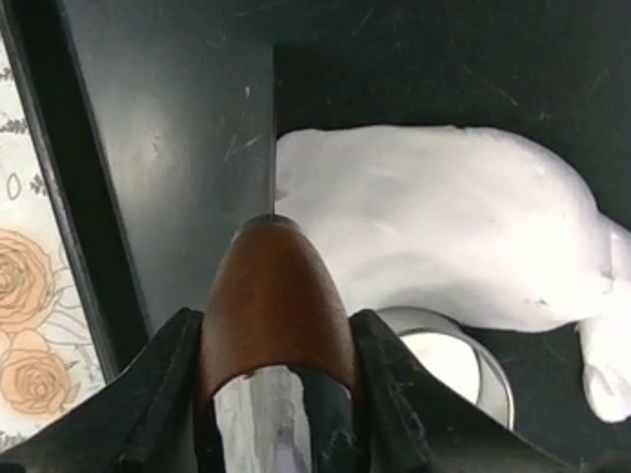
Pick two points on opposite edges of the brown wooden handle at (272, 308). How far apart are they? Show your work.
Physical size ≈ 2.2 cm
Opposite edges: (206, 311), (343, 306)
Size in pixels = √((343 − 206)² + (311 − 306)²) = 137 px
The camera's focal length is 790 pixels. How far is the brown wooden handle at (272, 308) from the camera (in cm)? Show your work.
Depth = focal length × physical size ÷ size in pixels = 790 × 2.2 ÷ 137 = 12.7 cm
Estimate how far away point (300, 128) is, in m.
0.28
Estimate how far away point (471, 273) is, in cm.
28.8
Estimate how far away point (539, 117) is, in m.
0.29
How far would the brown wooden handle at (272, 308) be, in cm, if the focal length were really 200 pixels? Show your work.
Depth = focal length × physical size ÷ size in pixels = 200 × 2.2 ÷ 137 = 3.2 cm
